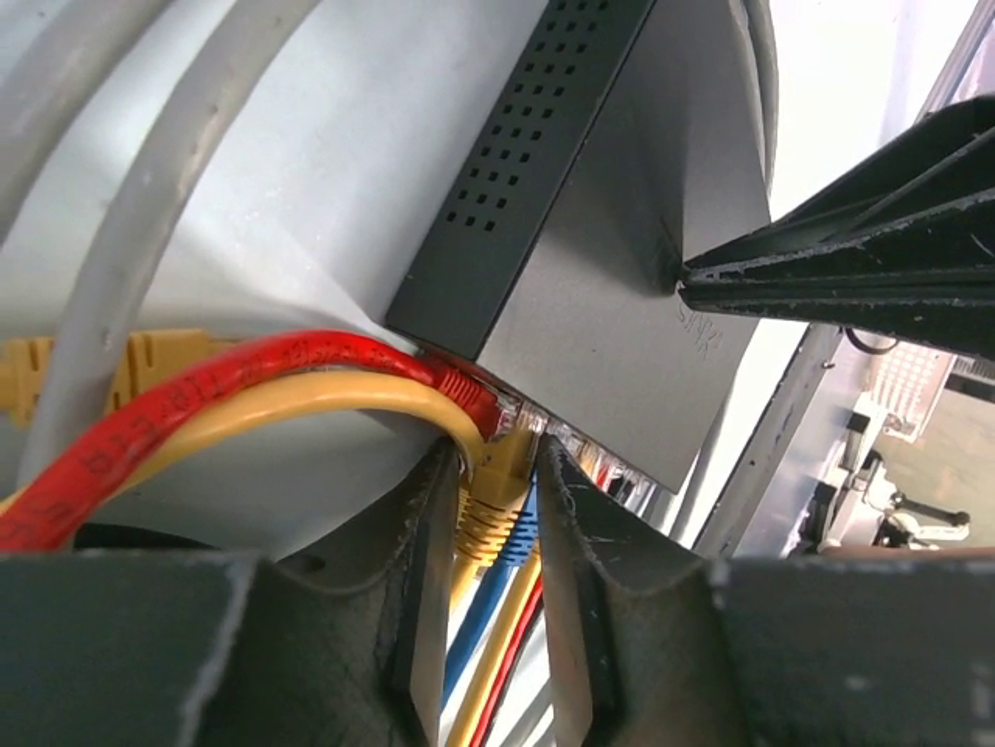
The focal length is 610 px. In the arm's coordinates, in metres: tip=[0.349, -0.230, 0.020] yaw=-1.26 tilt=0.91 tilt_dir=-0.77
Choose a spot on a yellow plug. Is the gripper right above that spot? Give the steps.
Yellow plug: at (492, 522)
Where the gripper would land: (495, 450)
Offset right in the image ≈ -0.013 m
Offset up in the image ≈ -0.008 m
Image right, in the arm's axes = (cos(yaw), sin(yaw)) = (cos(-1.26), sin(-1.26)) = (0.306, -0.952)
Image up, in the arm's axes = (-sin(yaw), cos(yaw)) = (0.952, 0.306)
Move = offset right * image right + offset up * image up = -0.013 * (0.306, -0.952) + (-0.008) * (0.952, 0.306) = (-0.012, 0.010) m
Goal = tip + move = (0.349, -0.230) + (-0.012, 0.010) = (0.337, -0.220) m
Distance to move = sqrt((-0.012)^2 + 0.010^2) = 0.016 m
Lined up (within 0.02 m)? 0.016 < 0.02, so yes
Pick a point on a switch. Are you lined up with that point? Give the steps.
Switch: at (622, 312)
Where the gripper would land: (495, 450)
Offset right in the image ≈ 0.029 m
Offset up in the image ≈ 0.032 m
Image right, in the arm's axes = (cos(yaw), sin(yaw)) = (cos(-1.26), sin(-1.26)) = (0.306, -0.952)
Image up, in the arm's axes = (-sin(yaw), cos(yaw)) = (0.952, 0.306)
Move = offset right * image right + offset up * image up = 0.029 * (0.306, -0.952) + 0.032 * (0.952, 0.306) = (0.039, -0.018) m
Goal = tip + move = (0.349, -0.230) + (0.039, -0.018) = (0.388, -0.248) m
Distance to move = sqrt(0.039^2 + (-0.018)^2) = 0.043 m
Lined up (within 0.02 m)? 0.043 >= 0.02, so no
